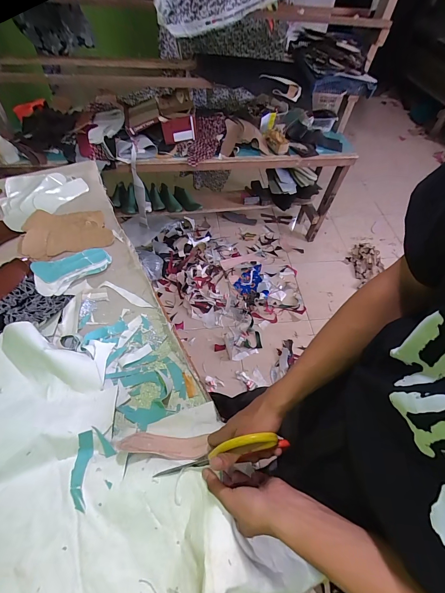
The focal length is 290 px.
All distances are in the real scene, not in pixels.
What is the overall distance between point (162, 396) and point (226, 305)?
3.423ft

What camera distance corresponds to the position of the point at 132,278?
0.731 metres

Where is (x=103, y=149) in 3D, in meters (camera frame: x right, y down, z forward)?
(-0.460, -0.565, 1.116)

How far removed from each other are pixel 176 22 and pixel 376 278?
105.6 cm

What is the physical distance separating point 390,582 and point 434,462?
0.130m

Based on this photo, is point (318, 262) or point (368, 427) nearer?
point (368, 427)

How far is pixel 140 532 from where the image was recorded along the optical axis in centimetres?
44.4

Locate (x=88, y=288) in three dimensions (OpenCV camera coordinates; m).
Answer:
(-0.322, -0.018, 0.698)

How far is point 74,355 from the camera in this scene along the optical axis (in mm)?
573

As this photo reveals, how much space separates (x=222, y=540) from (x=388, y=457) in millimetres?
253

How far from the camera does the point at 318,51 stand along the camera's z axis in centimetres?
110.0

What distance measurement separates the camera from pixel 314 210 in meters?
1.874

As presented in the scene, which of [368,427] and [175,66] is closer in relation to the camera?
[368,427]

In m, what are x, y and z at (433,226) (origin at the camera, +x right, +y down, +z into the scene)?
(0.215, -0.071, 0.295)

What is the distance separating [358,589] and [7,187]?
108.6cm

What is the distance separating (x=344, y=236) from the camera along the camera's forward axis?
2030mm

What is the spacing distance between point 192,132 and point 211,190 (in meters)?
0.707

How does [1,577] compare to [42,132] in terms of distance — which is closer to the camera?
[1,577]

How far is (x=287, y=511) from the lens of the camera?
0.346 metres

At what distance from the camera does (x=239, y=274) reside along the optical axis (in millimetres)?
1745

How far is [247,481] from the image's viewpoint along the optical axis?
1.447ft

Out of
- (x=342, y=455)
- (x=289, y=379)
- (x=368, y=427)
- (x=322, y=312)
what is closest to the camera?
(x=368, y=427)

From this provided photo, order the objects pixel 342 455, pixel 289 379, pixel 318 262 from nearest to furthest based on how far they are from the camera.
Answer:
pixel 342 455, pixel 289 379, pixel 318 262
